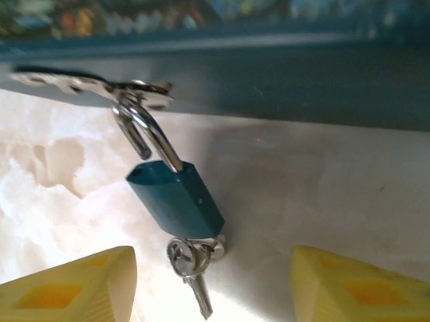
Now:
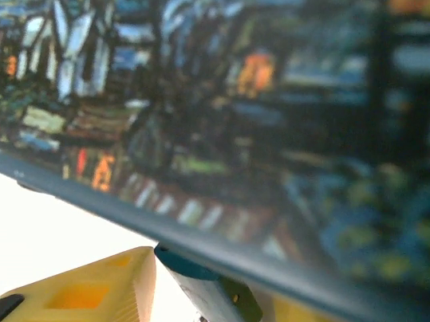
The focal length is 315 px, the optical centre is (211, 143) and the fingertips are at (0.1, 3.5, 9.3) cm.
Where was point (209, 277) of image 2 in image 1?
[171, 179]
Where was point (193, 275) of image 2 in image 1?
[158, 182]
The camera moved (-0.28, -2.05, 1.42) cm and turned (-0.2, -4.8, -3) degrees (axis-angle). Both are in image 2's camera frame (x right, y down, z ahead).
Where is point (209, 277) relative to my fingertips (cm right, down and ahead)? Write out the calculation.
Match in image 1: (171, 179)
Lens distortion: small
Without the rotation = (171, 179) rotated by (0.2, 4.8, 3) degrees = (196, 176)
Disparity in y = 176 - 277 = -101 px
Pixels from centre = 176 - 143 = 33 px
Depth = (focal length * move down - pixels from centre * move ahead) / disparity = (315 * (-2.05) - 33 * 1.42) / (-101) = (-645.75 - 46.86) / (-101) = -692.61 / (-101) = 6.9 cm
Right of the camera = (x - centre x) * depth / focal length = (209 - 211) * 6.9 / 315 = 0.0 cm
Down from the camera = (y - centre y) * depth / focal length = (277 - 143) * 6.9 / 315 = 2.9 cm
Offset = (right, down, depth) - fingertips = (0.0, 2.9, 6.9) - (0.1, 3.5, 9.3) = (-0.1, -0.6, -2.4) cm
Would closing now pinch that exact spot? maybe
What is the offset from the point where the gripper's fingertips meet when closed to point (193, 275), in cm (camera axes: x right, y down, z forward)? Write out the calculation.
Match in image 1: (158, 182)
Lens distortion: small
Without the rotation = (158, 182) rotated by (0.2, 4.8, 3) degrees = (183, 178)
Disparity in y = 178 - 275 = -97 px
Pixels from centre = 178 - 143 = 35 px
Depth = (focal length * move down - pixels from centre * move ahead) / disparity = (315 * (-2.05) - 35 * 1.42) / (-97) = (-645.75 - 49.7) / (-97) = -695.45 / (-97) = 7.2 cm
Right of the camera = (x - centre x) * depth / focal length = (193 - 211) * 7.2 / 315 = -0.4 cm
Down from the camera = (y - centre y) * depth / focal length = (275 - 143) * 7.2 / 315 = 3.0 cm
Offset = (right, down, depth) - fingertips = (-0.4, 3.0, 7.2) - (0.1, 3.5, 9.3) = (-0.5, -0.5, -2.1) cm
Would closing now pinch that exact spot? maybe
